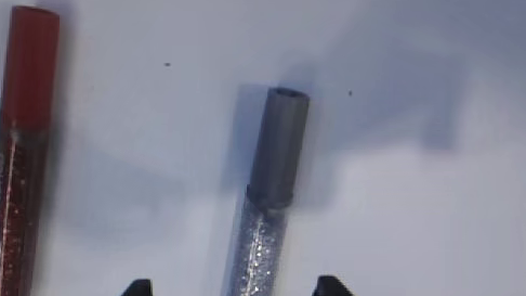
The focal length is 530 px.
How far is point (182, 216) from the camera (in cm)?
16.9
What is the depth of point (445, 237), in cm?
16.3
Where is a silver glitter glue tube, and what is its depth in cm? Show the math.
Position in the image: (257, 268)
Endpoints: (230, 267), (275, 276)
Size in pixels = sqrt((275 - 230)^2 + (276 - 267)^2) = 46 px
Real size: about 1.4 cm
Depth = focal length * real size / size in pixels = 530 * 1.4 / 46 = 16.1 cm
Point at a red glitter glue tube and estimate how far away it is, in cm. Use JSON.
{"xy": [17, 191], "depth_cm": 15.9}
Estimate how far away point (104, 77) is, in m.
0.156
